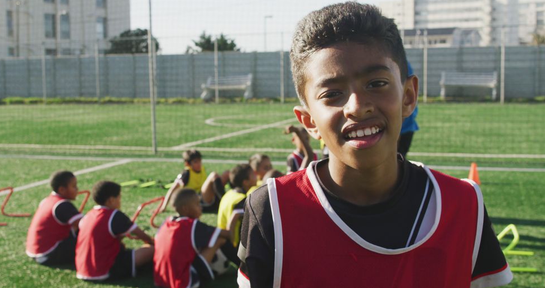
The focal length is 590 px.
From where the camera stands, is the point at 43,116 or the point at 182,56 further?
the point at 182,56

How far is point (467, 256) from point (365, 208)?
29 cm

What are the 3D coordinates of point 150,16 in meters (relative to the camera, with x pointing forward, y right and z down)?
(11.75, -2.41, -2.52)

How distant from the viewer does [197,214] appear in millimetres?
4664

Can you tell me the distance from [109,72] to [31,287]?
30260mm

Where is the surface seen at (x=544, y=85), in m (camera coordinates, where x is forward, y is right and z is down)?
(28.77, 13.08, -2.83)

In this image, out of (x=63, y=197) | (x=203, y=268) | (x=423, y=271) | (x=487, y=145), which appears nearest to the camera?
(x=423, y=271)

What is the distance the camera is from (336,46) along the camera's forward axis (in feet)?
4.83

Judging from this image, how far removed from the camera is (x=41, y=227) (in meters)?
5.15

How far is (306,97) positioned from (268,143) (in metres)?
12.2

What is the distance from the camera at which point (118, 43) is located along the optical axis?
3585 cm

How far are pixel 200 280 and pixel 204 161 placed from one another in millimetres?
6671

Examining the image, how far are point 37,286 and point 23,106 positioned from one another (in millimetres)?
27216

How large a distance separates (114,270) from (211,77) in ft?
92.3

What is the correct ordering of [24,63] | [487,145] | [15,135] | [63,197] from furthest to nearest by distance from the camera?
[24,63]
[15,135]
[487,145]
[63,197]

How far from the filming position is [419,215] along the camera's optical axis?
1477 mm

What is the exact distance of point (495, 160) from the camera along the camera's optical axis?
10.8 meters

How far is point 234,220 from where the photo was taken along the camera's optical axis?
509 centimetres

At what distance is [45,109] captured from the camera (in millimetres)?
27013

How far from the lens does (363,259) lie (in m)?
1.42

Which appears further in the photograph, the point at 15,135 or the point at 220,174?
the point at 15,135

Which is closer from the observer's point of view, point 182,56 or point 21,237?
point 21,237

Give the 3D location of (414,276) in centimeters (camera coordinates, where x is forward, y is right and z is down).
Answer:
(144, 34, 32)
